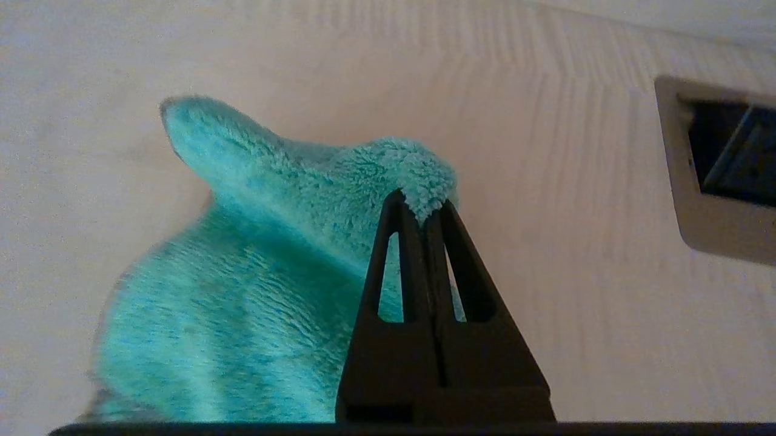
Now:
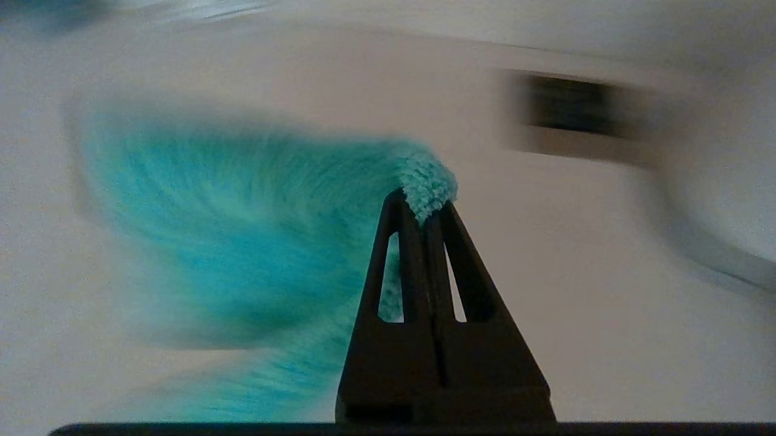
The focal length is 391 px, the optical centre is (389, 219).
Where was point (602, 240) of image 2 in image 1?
out of view
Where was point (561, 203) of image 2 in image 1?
out of view
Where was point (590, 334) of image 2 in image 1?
out of view
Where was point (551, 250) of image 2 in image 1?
out of view
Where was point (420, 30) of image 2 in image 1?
out of view
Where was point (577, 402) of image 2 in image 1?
out of view
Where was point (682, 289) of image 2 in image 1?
out of view
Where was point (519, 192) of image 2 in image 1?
[734, 342]
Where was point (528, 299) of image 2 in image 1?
out of view
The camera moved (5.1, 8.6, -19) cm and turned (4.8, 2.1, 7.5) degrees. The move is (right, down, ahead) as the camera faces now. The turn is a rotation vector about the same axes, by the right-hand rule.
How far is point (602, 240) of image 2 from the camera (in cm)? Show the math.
Same point in image 1: out of view, so can't triangulate
Estimated depth ≈ 36.7 cm
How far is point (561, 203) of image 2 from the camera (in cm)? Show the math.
Same point in image 1: out of view, so can't triangulate
Estimated depth ≈ 38.8 cm
